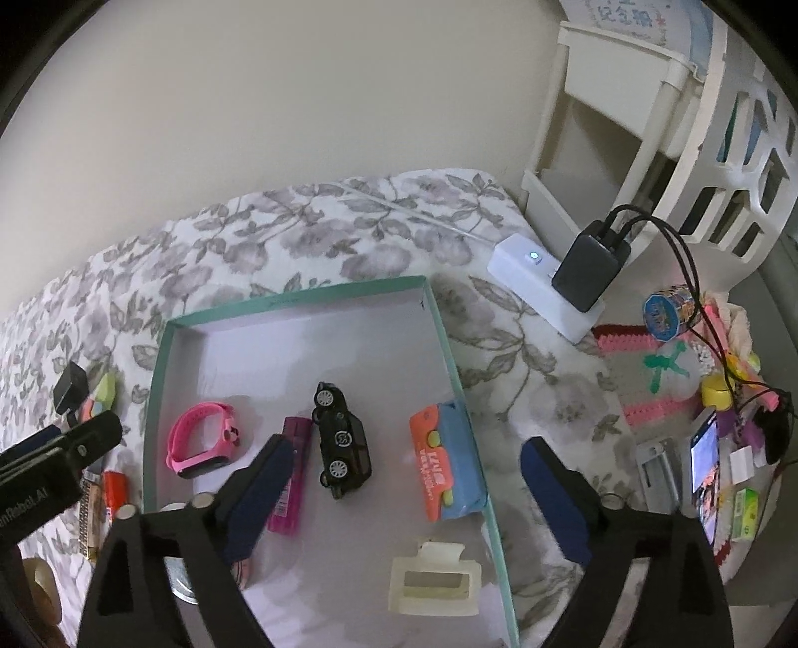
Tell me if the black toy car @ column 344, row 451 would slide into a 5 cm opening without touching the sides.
yes
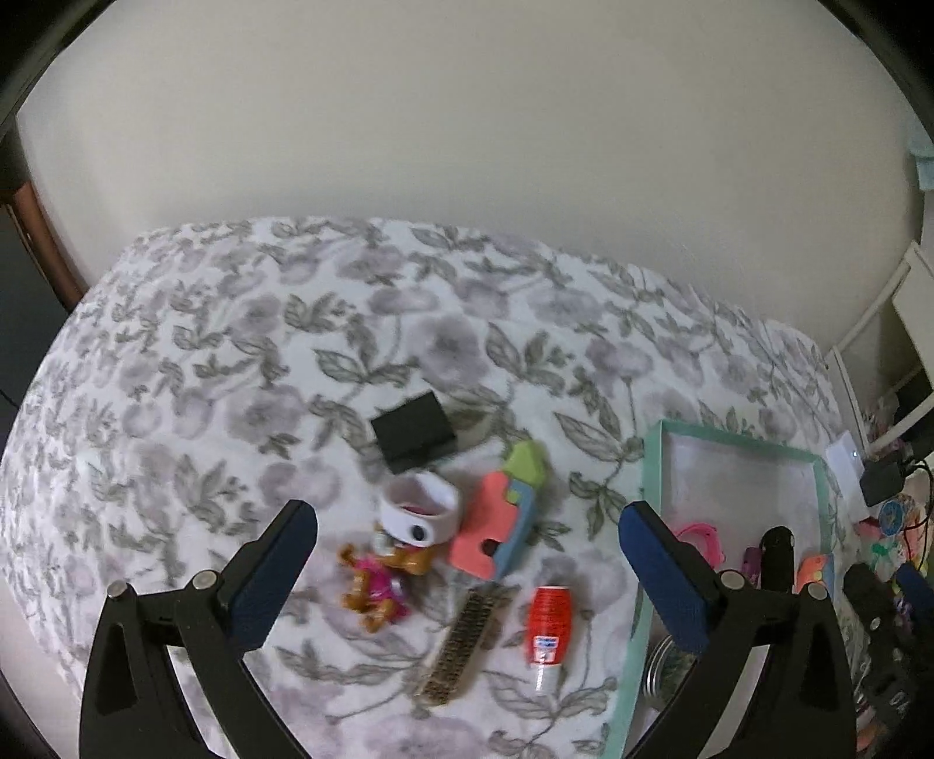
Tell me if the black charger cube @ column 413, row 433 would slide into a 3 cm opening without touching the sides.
no
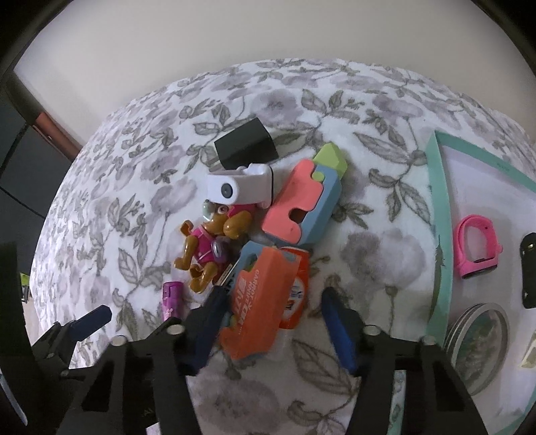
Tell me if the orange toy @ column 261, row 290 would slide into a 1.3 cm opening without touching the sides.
no
